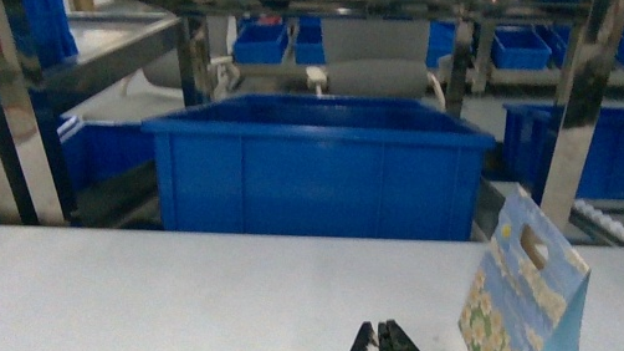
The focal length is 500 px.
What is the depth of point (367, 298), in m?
0.54
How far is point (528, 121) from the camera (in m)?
1.09
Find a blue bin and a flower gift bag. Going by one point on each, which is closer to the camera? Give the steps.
Blue bin: pixel (236, 161), depth ≈ 67.9 cm
Flower gift bag: pixel (523, 309), depth ≈ 37.6 cm
Depths: 37.6 < 67.9
Answer: flower gift bag
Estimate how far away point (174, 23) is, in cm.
111.1
